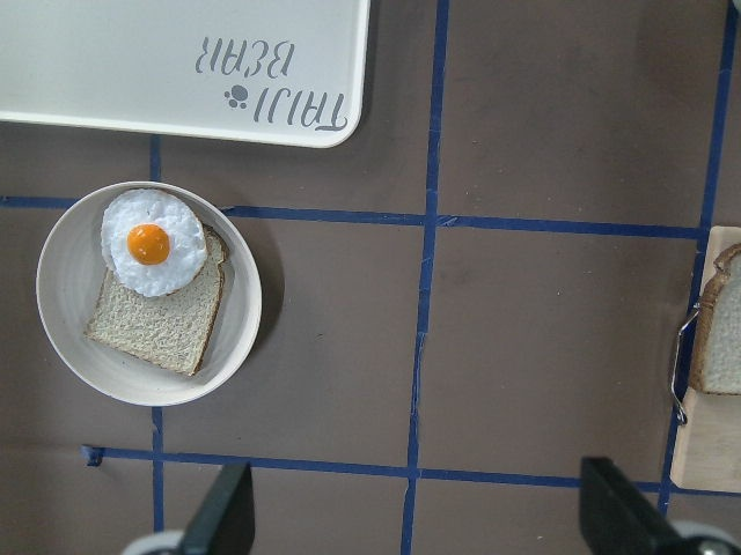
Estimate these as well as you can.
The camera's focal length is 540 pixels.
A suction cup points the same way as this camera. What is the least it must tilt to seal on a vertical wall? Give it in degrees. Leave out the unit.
81
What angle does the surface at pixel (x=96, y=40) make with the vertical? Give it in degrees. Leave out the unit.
89
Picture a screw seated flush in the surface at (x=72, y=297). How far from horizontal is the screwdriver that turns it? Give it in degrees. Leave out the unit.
60
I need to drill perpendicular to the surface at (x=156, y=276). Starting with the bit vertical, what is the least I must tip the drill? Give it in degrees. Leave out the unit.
8
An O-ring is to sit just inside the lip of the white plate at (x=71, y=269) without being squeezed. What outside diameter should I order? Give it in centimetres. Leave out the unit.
18.9
